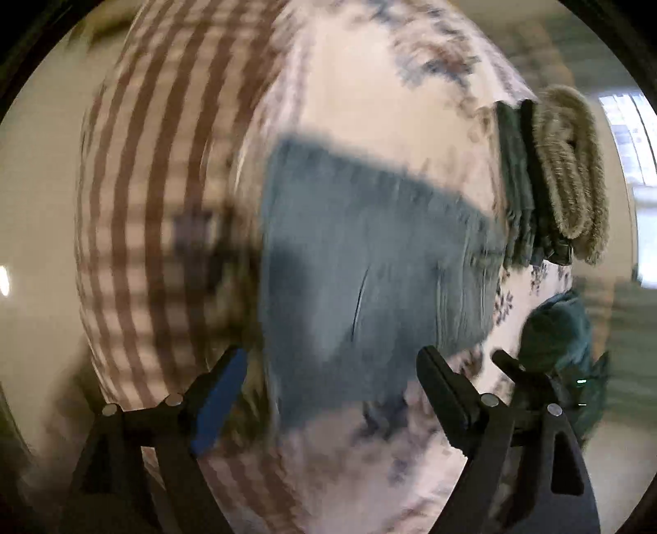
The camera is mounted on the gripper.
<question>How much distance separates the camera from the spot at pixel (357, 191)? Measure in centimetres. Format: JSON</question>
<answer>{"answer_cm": 20.7}</answer>
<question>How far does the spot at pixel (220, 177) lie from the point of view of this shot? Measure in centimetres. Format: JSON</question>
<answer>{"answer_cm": 15.0}</answer>
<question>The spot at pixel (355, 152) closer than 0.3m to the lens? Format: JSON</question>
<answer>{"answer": true}</answer>
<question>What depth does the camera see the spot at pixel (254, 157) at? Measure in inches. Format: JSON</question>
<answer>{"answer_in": 6.3}</answer>
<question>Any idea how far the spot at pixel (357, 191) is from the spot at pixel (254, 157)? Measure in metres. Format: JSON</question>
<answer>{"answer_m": 0.092}</answer>
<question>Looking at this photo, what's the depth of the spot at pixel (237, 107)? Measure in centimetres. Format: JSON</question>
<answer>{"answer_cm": 14.5}</answer>
